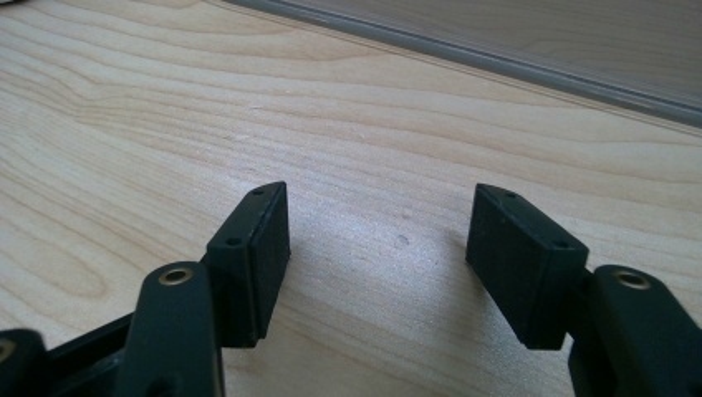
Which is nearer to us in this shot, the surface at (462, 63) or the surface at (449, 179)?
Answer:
the surface at (449, 179)
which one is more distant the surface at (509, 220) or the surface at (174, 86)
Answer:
the surface at (174, 86)
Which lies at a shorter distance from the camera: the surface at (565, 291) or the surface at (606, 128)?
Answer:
the surface at (565, 291)
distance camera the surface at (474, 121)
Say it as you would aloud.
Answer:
thirteen centimetres
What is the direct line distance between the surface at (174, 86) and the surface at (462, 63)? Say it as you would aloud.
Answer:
twelve centimetres
